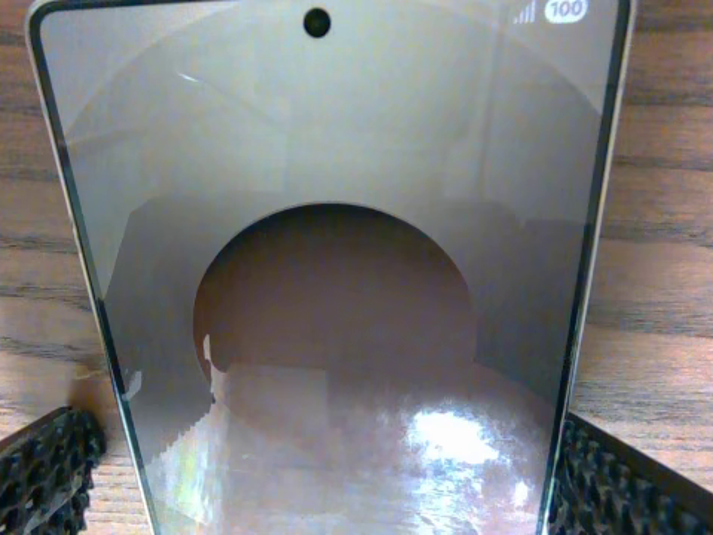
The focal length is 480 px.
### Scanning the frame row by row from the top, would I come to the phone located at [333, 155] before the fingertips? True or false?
true

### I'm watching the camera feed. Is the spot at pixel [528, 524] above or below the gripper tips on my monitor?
below

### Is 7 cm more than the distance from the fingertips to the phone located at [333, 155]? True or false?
true

